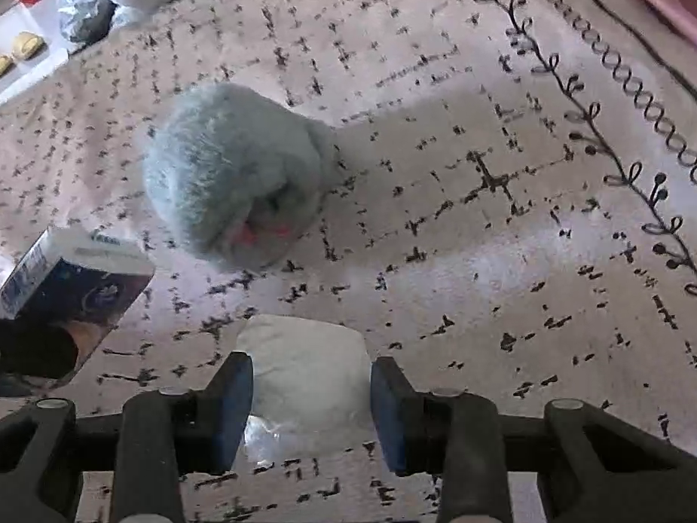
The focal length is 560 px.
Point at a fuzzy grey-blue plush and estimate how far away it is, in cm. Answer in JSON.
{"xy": [233, 180], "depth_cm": 24.6}
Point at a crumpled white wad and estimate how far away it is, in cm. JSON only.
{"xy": [302, 376], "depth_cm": 13.8}
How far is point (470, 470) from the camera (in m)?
0.071
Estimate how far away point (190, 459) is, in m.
0.090
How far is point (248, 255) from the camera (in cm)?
27.1
